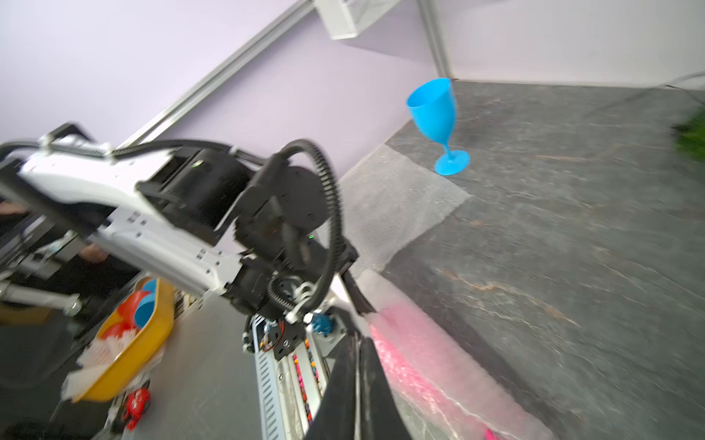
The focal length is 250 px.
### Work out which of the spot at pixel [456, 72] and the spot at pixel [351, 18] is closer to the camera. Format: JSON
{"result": "spot at pixel [351, 18]"}

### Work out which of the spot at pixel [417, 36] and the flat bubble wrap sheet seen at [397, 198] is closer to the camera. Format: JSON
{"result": "flat bubble wrap sheet seen at [397, 198]"}

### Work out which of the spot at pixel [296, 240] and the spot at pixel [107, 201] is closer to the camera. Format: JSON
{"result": "spot at pixel [296, 240]"}

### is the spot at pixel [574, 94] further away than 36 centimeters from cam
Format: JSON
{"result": true}

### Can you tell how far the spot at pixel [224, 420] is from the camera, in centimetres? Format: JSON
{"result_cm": 44.4}

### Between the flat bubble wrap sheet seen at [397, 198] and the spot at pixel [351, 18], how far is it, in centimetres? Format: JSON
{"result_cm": 36.3}

